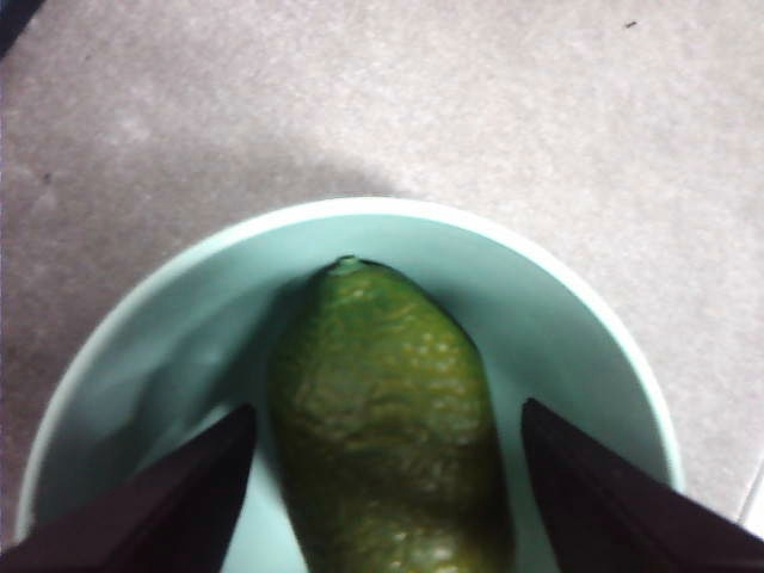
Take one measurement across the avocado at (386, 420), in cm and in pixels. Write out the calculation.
Physical size ≈ 4.5 cm
Opposite edges: (276, 439), (489, 404)
Size in the image = sqrt((489 - 276)^2 + (439 - 404)^2) = 216 px
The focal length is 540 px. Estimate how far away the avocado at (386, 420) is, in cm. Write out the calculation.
Depth = focal length * physical size / size in the image = 540 * 4.5 / 216 = 11.2 cm
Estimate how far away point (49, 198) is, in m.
0.148
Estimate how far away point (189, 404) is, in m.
0.137
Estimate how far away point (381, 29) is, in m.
0.166
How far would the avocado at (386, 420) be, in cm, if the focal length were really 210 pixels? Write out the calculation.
Depth = focal length * physical size / size in the image = 210 * 4.5 / 216 = 4.4 cm
